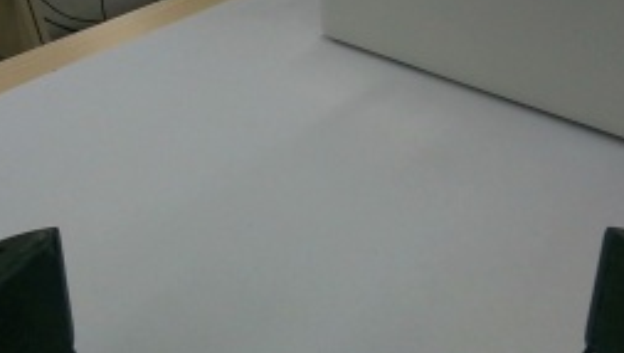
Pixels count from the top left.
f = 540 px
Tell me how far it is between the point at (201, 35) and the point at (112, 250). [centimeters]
25.5 centimeters
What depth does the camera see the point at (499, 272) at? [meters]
0.256 meters
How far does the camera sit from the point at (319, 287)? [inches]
9.6 inches
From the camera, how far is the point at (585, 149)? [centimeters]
33.9 centimeters
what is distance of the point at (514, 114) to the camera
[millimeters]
368 millimeters
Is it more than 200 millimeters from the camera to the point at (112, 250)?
Yep
